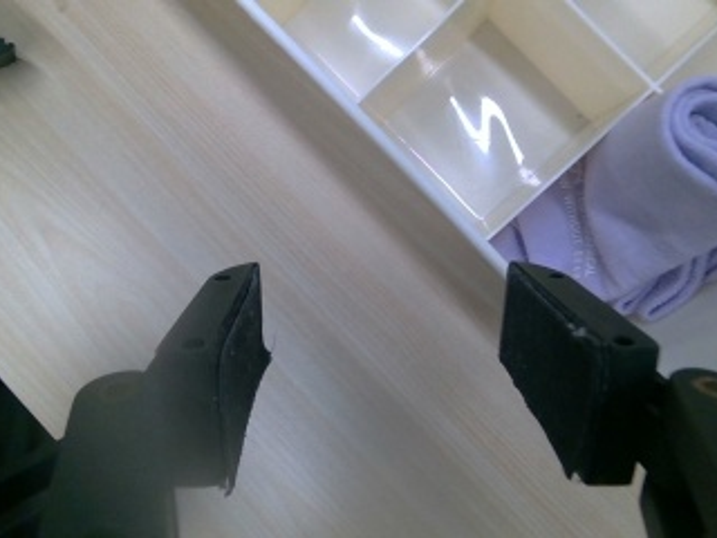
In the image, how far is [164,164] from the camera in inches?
8.22

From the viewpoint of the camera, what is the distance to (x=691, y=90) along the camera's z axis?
11.5 cm

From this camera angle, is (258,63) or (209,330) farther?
(258,63)

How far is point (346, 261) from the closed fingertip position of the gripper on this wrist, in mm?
91

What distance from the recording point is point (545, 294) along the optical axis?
0.287 ft

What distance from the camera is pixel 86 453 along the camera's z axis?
5.6 cm

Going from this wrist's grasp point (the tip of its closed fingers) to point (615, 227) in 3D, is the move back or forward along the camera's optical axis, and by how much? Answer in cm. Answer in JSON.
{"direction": "forward", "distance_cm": 3.4}

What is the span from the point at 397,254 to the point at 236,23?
11.7 cm

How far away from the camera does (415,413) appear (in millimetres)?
205

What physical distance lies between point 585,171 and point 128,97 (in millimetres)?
185

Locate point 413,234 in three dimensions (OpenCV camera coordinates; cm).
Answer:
(2.2, -1.4, 19.8)

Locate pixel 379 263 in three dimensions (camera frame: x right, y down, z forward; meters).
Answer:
(0.009, -0.002, 0.201)

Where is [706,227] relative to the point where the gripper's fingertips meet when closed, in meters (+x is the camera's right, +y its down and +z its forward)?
(0.082, -0.017, 0.011)

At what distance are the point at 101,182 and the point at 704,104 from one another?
0.717ft

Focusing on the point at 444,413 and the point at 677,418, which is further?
the point at 444,413

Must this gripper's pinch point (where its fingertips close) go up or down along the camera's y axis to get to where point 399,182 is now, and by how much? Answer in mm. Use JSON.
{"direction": "up", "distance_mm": 41}

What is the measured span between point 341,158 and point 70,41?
5.25 inches

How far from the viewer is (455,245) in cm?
19.6

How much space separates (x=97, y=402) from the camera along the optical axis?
0.06 metres

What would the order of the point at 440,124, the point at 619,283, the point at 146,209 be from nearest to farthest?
1. the point at 619,283
2. the point at 440,124
3. the point at 146,209

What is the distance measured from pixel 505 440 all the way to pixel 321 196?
4.94 inches

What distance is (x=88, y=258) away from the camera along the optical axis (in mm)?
217

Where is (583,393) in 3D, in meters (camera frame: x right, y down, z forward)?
(0.034, 0.019, 0.074)

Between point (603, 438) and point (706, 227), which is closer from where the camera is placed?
point (603, 438)

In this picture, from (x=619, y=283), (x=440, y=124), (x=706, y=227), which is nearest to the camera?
(x=706, y=227)

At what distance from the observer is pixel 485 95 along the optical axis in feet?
0.62

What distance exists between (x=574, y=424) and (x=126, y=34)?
0.736ft
